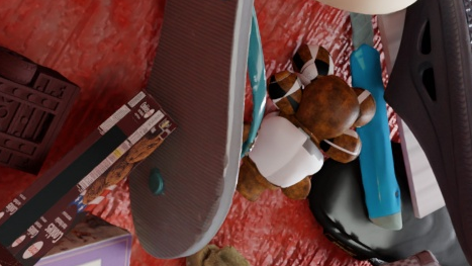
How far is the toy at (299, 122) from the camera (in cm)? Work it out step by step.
Opposite edges: (303, 44), (253, 201)
True size: about 11.9 cm
Size in the image = sqrt((303 - 253)^2 + (201 - 44)^2) = 165 px
Focal length: about 930 px
Depth = focal length * true size / size in the image = 930 * 11.9 / 165 = 67.1 cm
